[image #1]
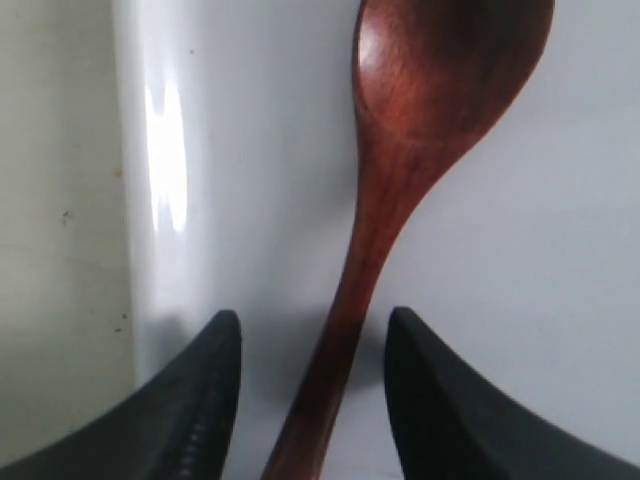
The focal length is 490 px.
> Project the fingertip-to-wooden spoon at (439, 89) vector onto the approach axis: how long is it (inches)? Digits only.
0.8
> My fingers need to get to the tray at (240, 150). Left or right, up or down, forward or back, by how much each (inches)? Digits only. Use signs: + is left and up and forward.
(0.8, 1.7, 1.1)
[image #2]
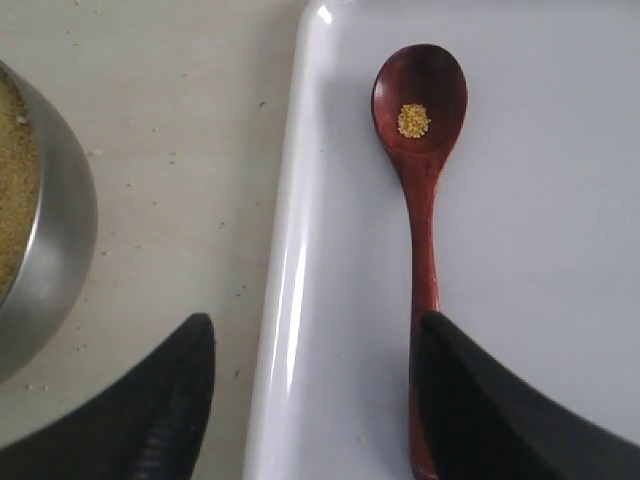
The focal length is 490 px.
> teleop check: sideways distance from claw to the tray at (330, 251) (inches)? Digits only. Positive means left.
-0.3
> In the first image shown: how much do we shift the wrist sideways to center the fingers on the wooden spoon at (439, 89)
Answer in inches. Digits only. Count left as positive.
-1.2
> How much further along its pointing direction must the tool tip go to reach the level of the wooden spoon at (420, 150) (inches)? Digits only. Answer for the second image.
4.4
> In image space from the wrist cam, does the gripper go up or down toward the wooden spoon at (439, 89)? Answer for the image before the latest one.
up
